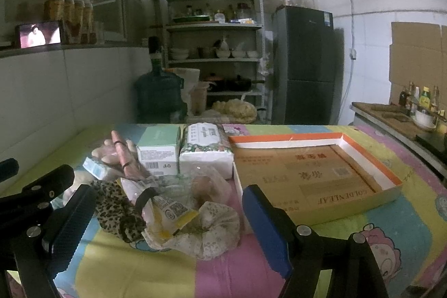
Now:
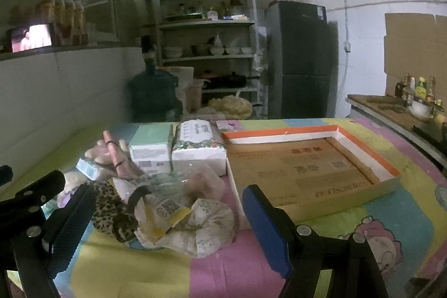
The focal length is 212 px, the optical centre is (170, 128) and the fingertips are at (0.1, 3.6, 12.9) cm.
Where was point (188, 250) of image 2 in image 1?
[195, 253]
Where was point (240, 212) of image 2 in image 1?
[243, 214]
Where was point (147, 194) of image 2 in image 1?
[155, 196]
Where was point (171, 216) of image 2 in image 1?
[178, 218]
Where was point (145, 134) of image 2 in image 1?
[153, 135]
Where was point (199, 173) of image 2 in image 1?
[206, 176]
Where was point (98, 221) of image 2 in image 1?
[104, 221]
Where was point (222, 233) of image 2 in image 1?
[228, 237]
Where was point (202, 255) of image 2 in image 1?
[208, 258]
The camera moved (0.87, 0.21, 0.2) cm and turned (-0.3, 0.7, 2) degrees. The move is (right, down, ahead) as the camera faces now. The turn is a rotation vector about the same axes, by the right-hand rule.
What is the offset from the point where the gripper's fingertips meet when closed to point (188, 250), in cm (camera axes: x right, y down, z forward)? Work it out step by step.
In image 1: (195, 253)
Lens distortion: too large to triangulate
Estimated depth: about 18.6 cm
Right of the camera: about 1.8 cm
Down from the camera: about 12.2 cm
From the fingertips = (right, down, depth) - fingertips = (1.8, 12.2, 18.6) - (0.1, 3.6, 12.9) = (1.7, 8.6, 5.7) cm
Between the fingers? no
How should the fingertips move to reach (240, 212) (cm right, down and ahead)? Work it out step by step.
In image 1: (243, 214)
Lens distortion: too large to triangulate
Estimated depth: about 22.4 cm
Right of the camera: about 8.1 cm
Down from the camera: about 9.8 cm
From the fingertips = (right, down, depth) - fingertips = (8.1, 9.8, 22.4) - (0.1, 3.6, 12.9) = (8.0, 6.2, 9.5) cm
Between the fingers? no
